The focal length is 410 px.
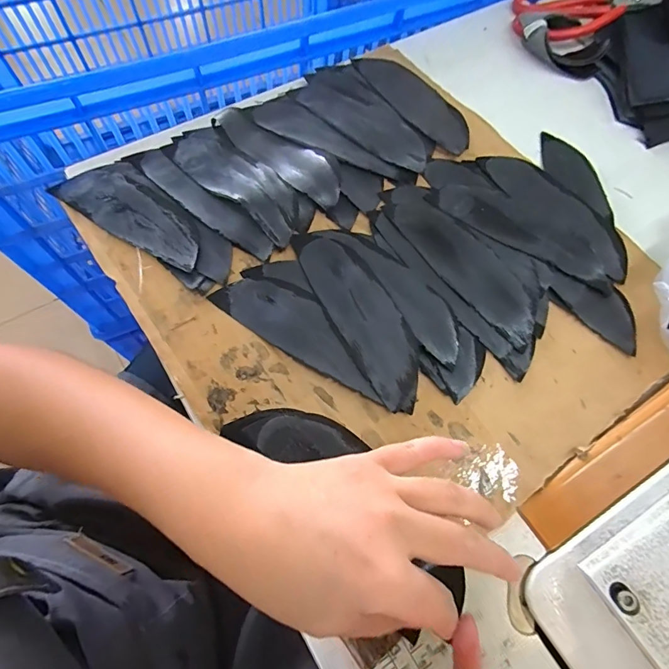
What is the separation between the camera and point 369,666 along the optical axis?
0.747 ft

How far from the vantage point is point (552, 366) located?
0.298m

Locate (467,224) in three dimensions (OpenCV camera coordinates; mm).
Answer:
(110, -90, 342)

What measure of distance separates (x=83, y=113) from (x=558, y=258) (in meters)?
0.436

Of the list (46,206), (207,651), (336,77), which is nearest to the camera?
(207,651)

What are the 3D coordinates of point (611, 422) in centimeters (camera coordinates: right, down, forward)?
(19.0, 6.0, 28.5)

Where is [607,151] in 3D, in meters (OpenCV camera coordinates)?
(0.260, -0.174, 0.396)

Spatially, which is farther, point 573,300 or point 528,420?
point 573,300

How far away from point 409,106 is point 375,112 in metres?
0.034

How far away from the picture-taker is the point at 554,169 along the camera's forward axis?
374 millimetres

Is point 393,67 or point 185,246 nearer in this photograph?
point 185,246

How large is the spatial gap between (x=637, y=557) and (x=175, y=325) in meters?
0.328

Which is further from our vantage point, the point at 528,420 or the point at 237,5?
the point at 237,5

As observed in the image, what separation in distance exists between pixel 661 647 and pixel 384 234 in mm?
308

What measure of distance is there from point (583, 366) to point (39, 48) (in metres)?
0.930

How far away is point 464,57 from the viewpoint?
0.443 meters

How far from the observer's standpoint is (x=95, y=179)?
13.72 inches

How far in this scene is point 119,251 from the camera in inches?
12.70

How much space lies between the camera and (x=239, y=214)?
330 mm

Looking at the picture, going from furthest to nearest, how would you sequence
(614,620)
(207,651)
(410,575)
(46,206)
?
(46,206), (207,651), (614,620), (410,575)

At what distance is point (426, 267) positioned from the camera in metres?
0.323

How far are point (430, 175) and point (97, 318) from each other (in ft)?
1.845

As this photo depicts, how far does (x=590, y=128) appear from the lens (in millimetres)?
407
